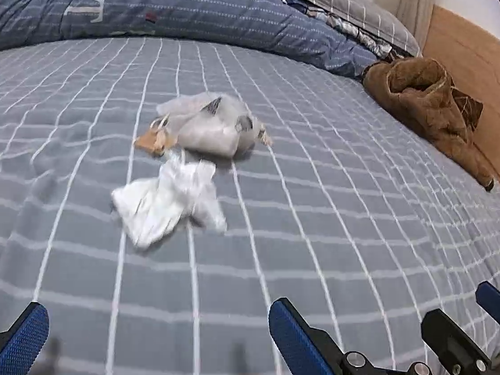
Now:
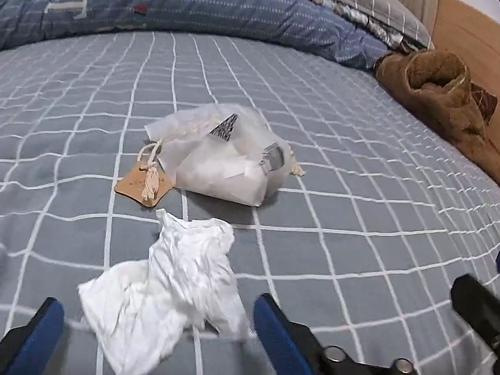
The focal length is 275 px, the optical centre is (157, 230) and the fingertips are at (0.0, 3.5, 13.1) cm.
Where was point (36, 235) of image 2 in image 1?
[78, 168]
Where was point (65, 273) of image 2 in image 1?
[100, 188]
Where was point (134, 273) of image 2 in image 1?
[148, 185]
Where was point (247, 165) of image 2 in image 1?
[226, 128]
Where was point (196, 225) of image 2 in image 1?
[190, 164]
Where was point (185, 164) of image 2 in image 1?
[184, 129]
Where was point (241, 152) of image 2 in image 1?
[223, 121]
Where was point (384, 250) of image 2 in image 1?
[338, 199]
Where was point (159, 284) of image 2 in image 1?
[165, 189]
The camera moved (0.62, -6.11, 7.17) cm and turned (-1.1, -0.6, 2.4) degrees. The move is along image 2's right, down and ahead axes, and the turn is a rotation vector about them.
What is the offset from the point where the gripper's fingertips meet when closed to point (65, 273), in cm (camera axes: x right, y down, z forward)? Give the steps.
Match in image 1: (100, 188)
Lens distortion: small
Corrected for the turn = (100, 188) rotated by (1.1, 0.6, -2.4) degrees = (101, 185)
Parallax in y = 185 − 273 = -88 px
Pixels from centre = 185 − 230 = -45 px
Depth = (focal length × move down − pixels from centre × move ahead) ÷ parallax = (275 × (-6.11) − (-45) × 7.17) ÷ (-88) = (-1680.25 − (-322.65)) ÷ (-88) = -1357.6 ÷ (-88) = 15.4 cm
Right of the camera ≈ -5.4 cm
Down from the camera ≈ 2.5 cm
Offset = (right, down, depth) − fingertips = (-5.4, 2.5, 15.4) − (0.0, 3.5, 13.1) = (-5.4, -1.0, 2.3) cm
Would the fingertips close on that exact spot? no
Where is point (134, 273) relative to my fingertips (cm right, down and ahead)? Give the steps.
Match in image 1: (148, 185)
Lens distortion: small
Corrected for the turn = (148, 185) rotated by (1.1, 0.6, -2.4) degrees = (149, 180)
Parallax in y = 180 − 273 = -93 px
Pixels from centre = 180 − 230 = -50 px
Depth = (focal length × move down − pixels from centre × move ahead) ÷ parallax = (275 × (-6.11) − (-50) × 7.17) ÷ (-93) = (-1680.25 − (-358.5)) ÷ (-93) = -1321.75 ÷ (-93) = 14.2 cm
Right of the camera = (x − centre x) × depth ÷ focal length = (134 − 157) × 14.2 ÷ 275 = -1.2 cm
Down from the camera = (y − centre y) × depth ÷ focal length = (273 − 230) × 14.2 ÷ 275 = 2.2 cm
Offset = (right, down, depth) − fingertips = (-1.2, 2.2, 14.2) − (0.0, 3.5, 13.1) = (-1.2, -1.3, 1.1) cm
Would the fingertips close on that exact spot? maybe
